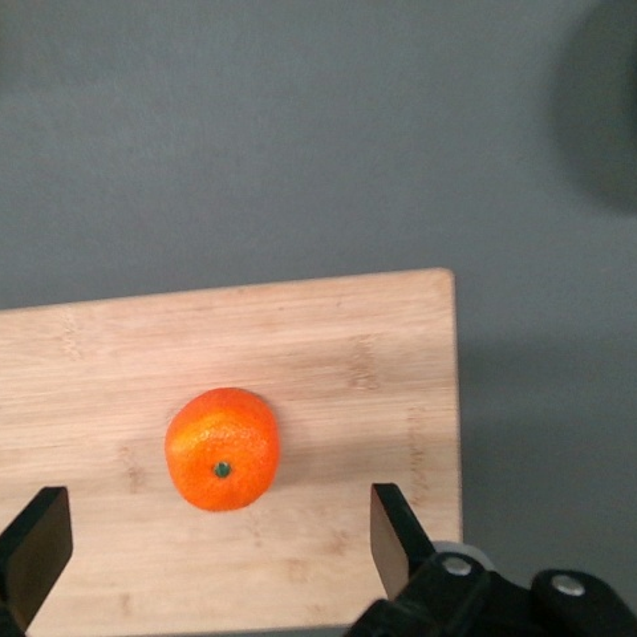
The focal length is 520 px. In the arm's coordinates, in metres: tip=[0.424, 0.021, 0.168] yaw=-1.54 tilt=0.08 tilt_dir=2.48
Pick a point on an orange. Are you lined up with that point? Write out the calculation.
Orange: at (222, 449)
Where the gripper would land: (250, 388)
Error right in the image ≈ -0.014 m
Error up in the image ≈ -0.023 m
Image right, in the arm's axes = (cos(yaw), sin(yaw)) = (cos(-1.54), sin(-1.54)) = (0.031, -1.000)
Image up, in the arm's axes = (-sin(yaw), cos(yaw)) = (1.000, 0.031)
Move = error right * image right + error up * image up = -0.014 * (0.031, -1.000) + (-0.023) * (1.000, 0.031) = (-0.023, 0.013) m
Target = tip + move = (0.424, 0.021) + (-0.023, 0.013) = (0.401, 0.034) m
Length of the move = sqrt((-0.023)^2 + 0.013^2) = 0.026 m
Lined up (within 0.02 m)? 0.026 >= 0.02, so no
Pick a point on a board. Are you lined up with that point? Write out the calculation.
Board: at (357, 358)
Where the gripper would land: (250, 388)
Error right in the image ≈ 0.066 m
Error up in the image ≈ 0.015 m
Image right, in the arm's axes = (cos(yaw), sin(yaw)) = (cos(-1.54), sin(-1.54)) = (0.031, -1.000)
Image up, in the arm's axes = (-sin(yaw), cos(yaw)) = (1.000, 0.031)
Move = error right * image right + error up * image up = 0.066 * (0.031, -1.000) + 0.015 * (1.000, 0.031) = (0.017, -0.066) m
Target = tip + move = (0.424, 0.021) + (0.017, -0.066) = (0.441, -0.045) m
Length of the move = sqrt(0.017^2 + (-0.066)^2) = 0.068 m
Lined up (within 0.02 m)? 0.068 >= 0.02, so no
